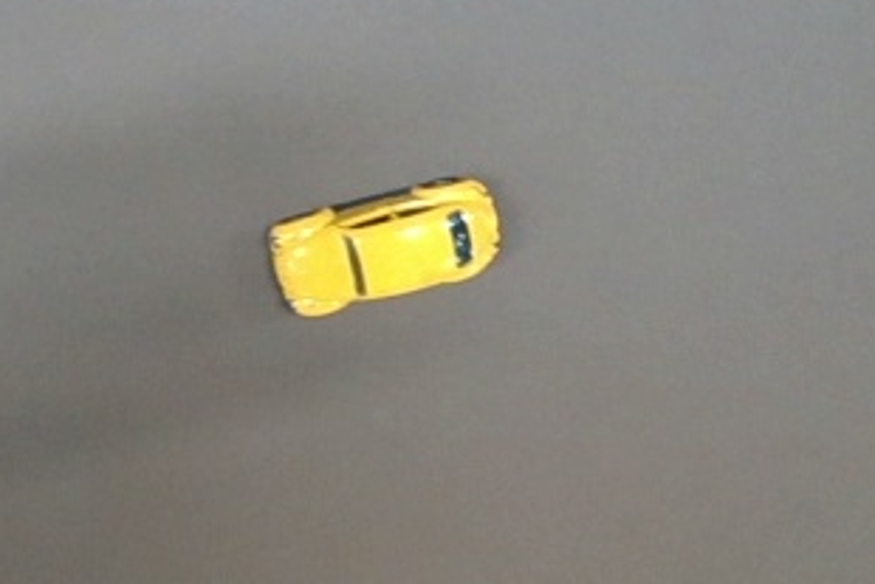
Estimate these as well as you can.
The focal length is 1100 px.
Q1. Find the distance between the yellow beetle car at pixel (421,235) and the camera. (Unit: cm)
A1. 49.6

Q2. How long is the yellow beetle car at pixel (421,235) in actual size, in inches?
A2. 4.2

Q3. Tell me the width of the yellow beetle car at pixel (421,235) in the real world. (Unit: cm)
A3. 4.6

